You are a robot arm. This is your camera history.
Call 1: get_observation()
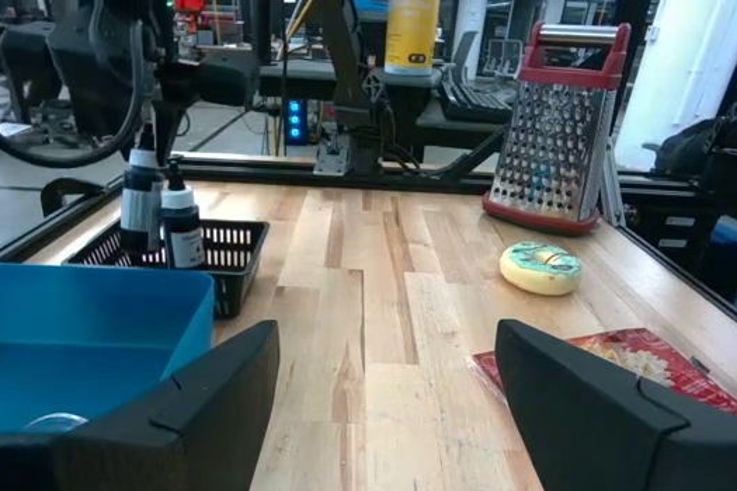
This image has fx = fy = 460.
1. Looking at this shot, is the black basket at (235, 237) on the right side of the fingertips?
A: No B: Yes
A
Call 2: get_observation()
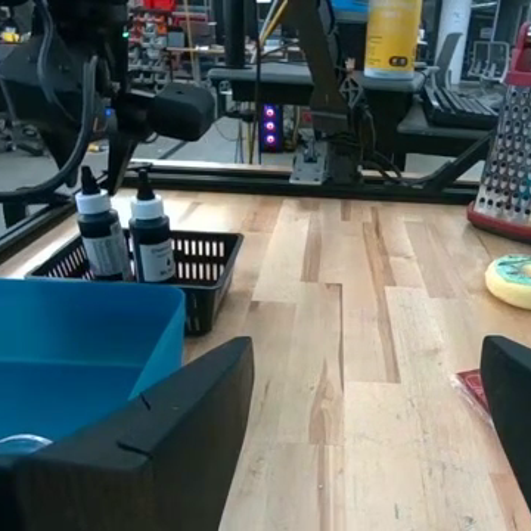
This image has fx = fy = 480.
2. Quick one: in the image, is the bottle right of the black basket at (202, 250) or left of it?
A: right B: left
B
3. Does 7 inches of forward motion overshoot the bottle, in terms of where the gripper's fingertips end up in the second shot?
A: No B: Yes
A
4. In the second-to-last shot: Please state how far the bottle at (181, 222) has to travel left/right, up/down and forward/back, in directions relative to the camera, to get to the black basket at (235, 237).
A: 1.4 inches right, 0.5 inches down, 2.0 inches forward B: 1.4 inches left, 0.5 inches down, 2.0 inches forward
A
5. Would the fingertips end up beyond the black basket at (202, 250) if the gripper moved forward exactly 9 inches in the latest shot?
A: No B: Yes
A
